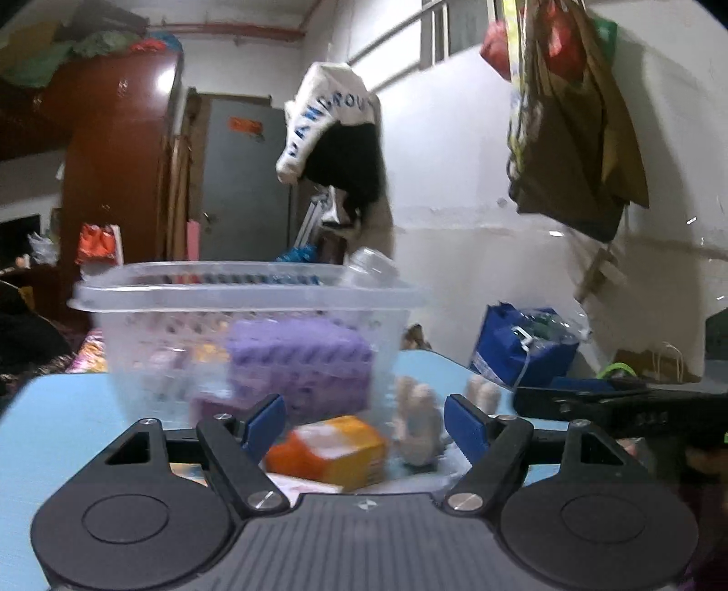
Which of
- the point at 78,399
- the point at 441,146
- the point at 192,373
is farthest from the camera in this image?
the point at 441,146

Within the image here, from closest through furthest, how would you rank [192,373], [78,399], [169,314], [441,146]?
[169,314], [192,373], [78,399], [441,146]

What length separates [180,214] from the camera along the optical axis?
232.3cm

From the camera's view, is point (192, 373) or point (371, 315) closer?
point (192, 373)

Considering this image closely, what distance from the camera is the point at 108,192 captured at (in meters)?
1.734

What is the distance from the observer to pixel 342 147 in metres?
1.323

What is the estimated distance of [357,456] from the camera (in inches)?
8.00

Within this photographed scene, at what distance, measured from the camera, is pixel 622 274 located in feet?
1.914

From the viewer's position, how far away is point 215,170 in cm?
233.1

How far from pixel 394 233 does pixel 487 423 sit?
135.8 centimetres

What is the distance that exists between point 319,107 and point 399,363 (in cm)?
118.9

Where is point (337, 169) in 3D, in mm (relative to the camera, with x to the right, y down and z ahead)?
(-111, -641, 1318)

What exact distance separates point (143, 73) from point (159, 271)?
8.304 ft

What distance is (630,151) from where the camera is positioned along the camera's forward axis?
1.454 feet

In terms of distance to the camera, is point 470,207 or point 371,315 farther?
point 470,207

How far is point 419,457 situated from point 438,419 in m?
0.030

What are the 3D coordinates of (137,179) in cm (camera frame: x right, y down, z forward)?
(-157.7, -99.6, 181.8)

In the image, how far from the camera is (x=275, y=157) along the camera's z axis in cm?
254.7

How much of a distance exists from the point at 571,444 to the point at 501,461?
21 millimetres

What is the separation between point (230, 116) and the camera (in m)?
2.249

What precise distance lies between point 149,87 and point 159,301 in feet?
8.600

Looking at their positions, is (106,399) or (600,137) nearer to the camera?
(106,399)

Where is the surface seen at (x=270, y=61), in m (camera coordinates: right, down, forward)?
(-0.882, -2.488, 2.421)
